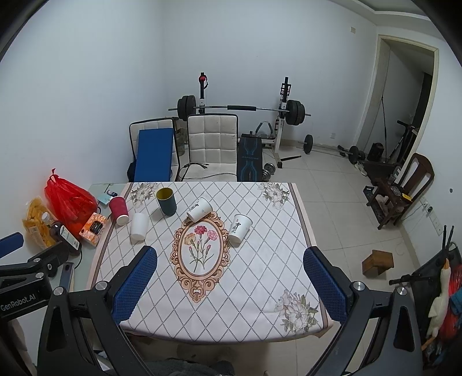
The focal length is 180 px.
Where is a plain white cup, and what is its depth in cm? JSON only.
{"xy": [138, 226], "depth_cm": 60.6}
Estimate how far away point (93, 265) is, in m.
0.509
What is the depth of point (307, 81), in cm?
188.1
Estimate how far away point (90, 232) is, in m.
0.564
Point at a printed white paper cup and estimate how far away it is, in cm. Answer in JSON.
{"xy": [199, 209], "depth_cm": 68.0}
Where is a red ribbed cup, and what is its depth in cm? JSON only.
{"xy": [119, 210], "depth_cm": 64.8}
